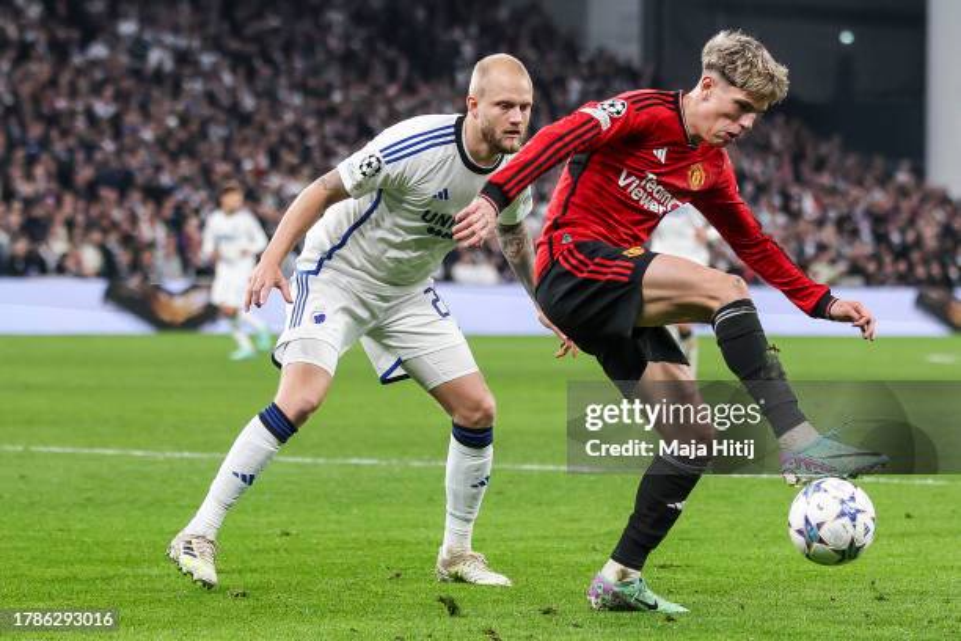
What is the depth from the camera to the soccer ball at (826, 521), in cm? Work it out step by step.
Edges: (787, 521), (876, 521)
True size parallel to the image plane ≈ 30.8 cm
Size in the image = 876 - 787 = 89 px
Focal length ≈ 3470 px
Depth = focal length · true size / size in the image = 3470 · 30.8 / 89 = 1200.9 cm
